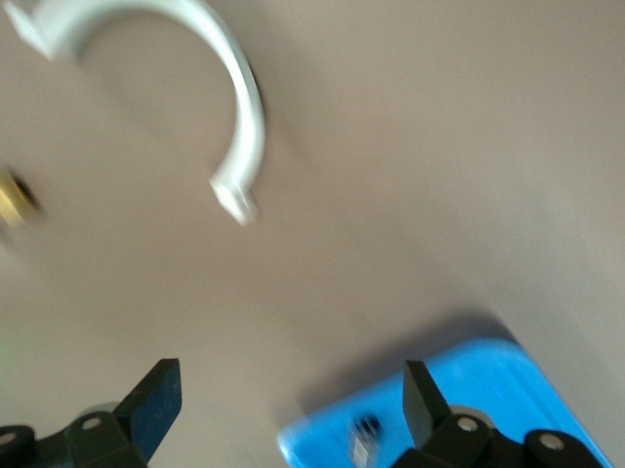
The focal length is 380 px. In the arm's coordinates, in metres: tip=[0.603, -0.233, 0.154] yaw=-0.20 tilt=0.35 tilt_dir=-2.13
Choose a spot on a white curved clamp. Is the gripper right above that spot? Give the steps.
White curved clamp: pixel (55, 26)
Spot straight below the gripper: (327, 236)
Error right in the image ≈ -0.179 m
Error up in the image ≈ 0.154 m
Image right, in the arm's axes = (cos(yaw), sin(yaw)) = (cos(-0.20), sin(-0.20)) = (0.980, -0.199)
Image up, in the arm's axes = (-sin(yaw), cos(yaw)) = (0.199, 0.980)
Move = error right × image right + error up × image up = -0.179 × (0.980, -0.199) + 0.154 × (0.199, 0.980) = (-0.145, 0.187) m
Goal = tip + move = (0.603, -0.233) + (-0.145, 0.187) = (0.458, -0.046) m
Length of the move = √((-0.145)² + 0.187²) = 0.237 m
Lined up (within 0.02 m)? 0.237 ≥ 0.02, so no
